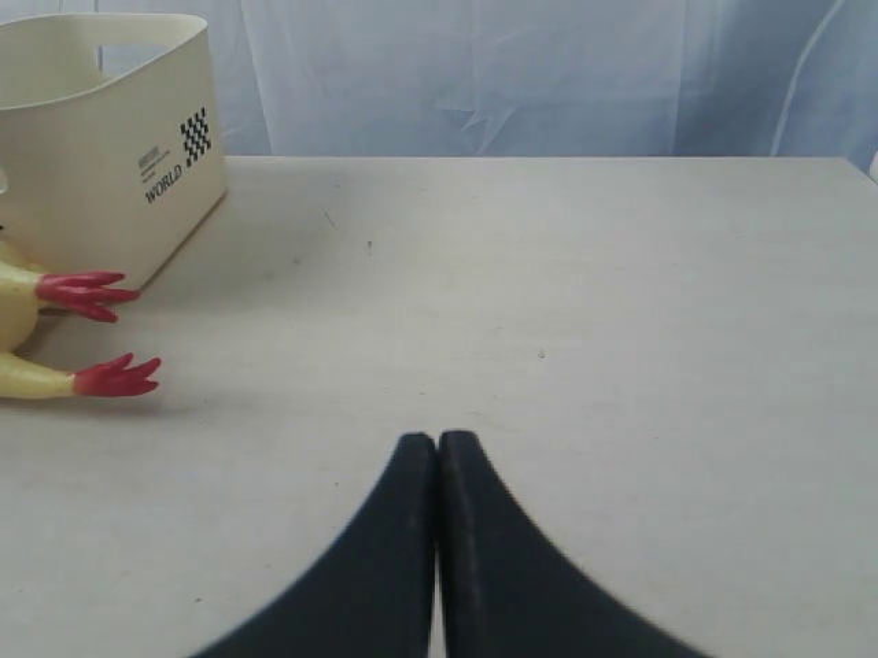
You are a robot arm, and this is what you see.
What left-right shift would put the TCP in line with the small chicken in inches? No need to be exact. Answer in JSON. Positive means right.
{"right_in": -8}
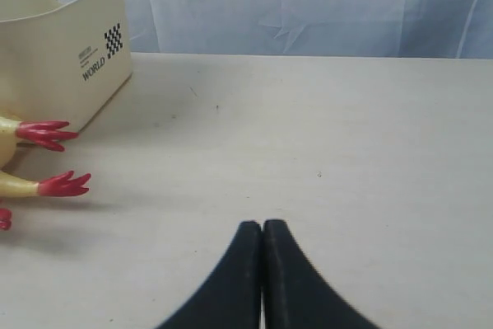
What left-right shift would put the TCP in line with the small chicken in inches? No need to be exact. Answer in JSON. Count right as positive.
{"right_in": -7}
